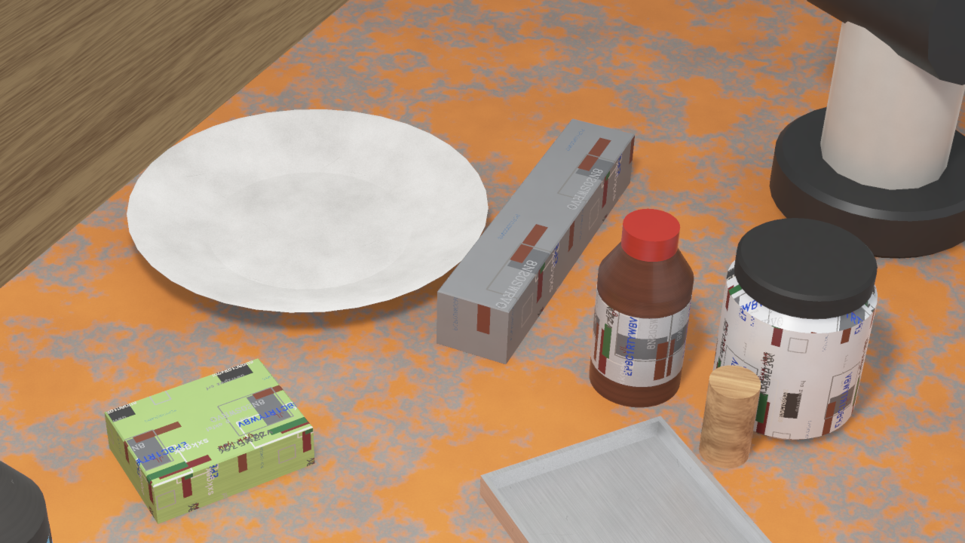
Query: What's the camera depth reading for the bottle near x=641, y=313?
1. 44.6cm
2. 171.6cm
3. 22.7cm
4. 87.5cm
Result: 4
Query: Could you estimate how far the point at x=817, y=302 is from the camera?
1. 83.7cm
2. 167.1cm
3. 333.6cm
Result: 1
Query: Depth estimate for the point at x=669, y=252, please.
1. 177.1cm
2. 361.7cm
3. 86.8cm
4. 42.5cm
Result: 3
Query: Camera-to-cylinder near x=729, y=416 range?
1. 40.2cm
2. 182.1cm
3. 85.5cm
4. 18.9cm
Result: 3
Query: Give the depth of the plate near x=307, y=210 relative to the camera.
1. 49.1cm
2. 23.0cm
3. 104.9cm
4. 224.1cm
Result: 3
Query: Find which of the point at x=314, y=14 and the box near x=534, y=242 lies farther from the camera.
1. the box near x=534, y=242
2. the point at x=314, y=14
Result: 2
